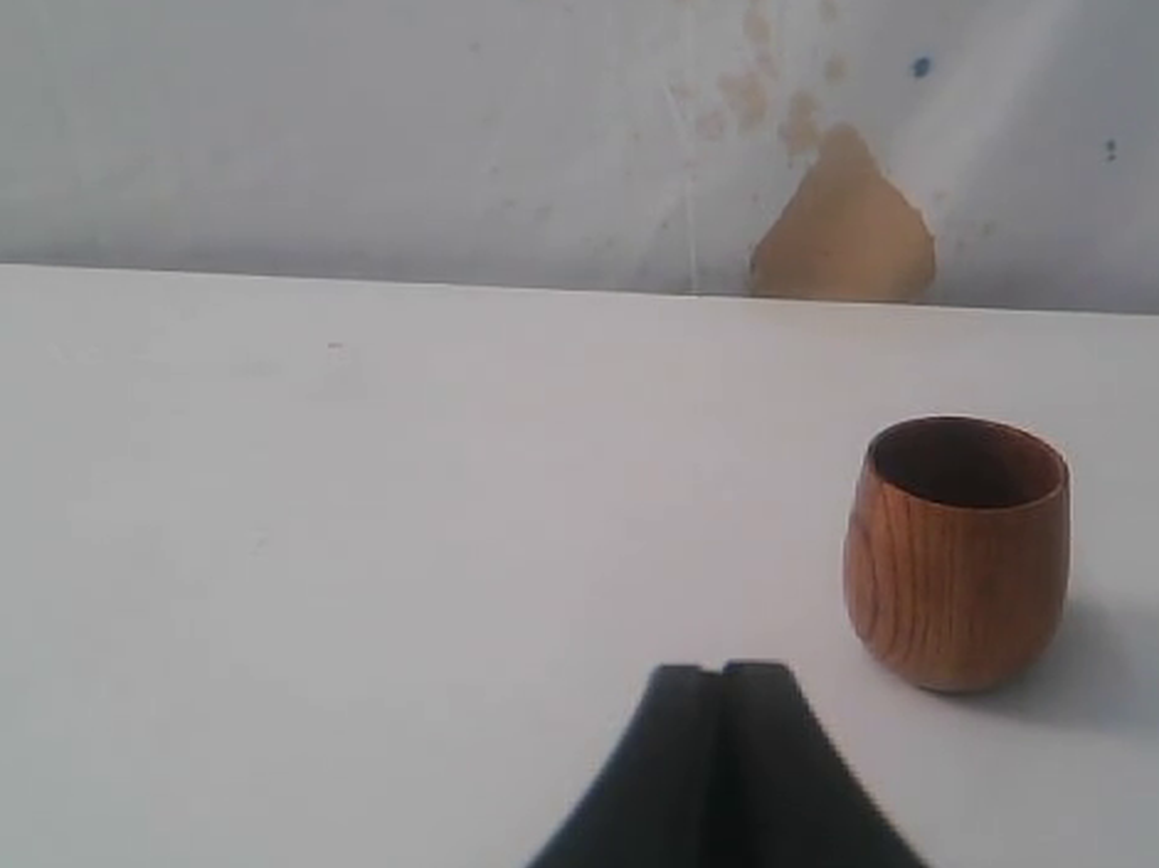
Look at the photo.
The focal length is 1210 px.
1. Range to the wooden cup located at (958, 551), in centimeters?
38.1
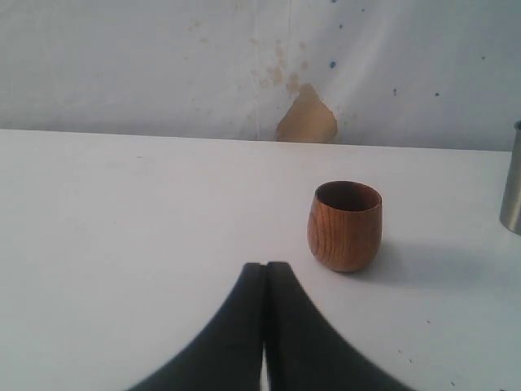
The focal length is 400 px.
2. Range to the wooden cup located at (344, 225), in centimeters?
38.1
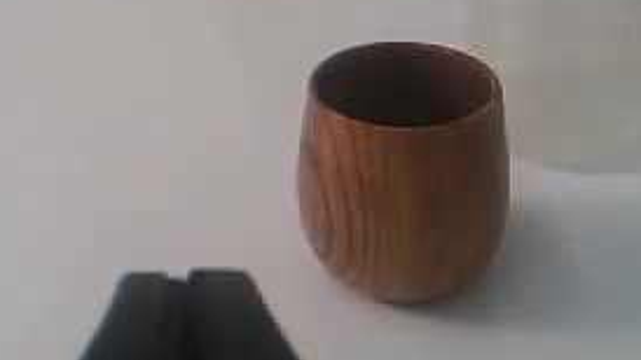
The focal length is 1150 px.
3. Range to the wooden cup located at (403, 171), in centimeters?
38.4
